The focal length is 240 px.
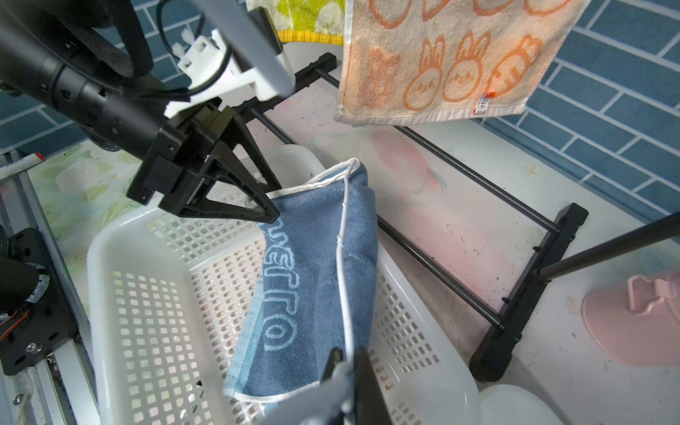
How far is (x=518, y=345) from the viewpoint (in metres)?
0.31

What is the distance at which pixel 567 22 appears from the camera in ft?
0.78

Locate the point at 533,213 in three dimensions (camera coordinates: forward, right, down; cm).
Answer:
(39.5, 31.4, -1.1)

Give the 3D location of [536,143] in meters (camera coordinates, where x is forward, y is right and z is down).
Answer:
(0.483, 0.389, -0.146)

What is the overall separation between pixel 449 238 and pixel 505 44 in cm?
23.8

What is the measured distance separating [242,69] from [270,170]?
83 millimetres

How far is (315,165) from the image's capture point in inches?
12.34

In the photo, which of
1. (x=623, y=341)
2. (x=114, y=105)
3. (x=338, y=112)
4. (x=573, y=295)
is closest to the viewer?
(x=114, y=105)

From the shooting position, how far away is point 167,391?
0.778ft

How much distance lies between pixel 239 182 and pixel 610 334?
17.86 inches

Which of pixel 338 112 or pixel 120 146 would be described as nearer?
pixel 120 146

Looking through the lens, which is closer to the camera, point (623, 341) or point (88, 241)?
point (623, 341)

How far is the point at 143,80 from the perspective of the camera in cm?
16.7

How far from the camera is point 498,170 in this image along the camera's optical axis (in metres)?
0.45

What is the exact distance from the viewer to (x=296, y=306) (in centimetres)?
26.3

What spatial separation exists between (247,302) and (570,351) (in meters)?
0.43

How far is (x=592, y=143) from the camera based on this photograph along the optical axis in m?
0.42

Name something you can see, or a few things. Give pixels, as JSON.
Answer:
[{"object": "white wire hanger", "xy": [340, 266]}]
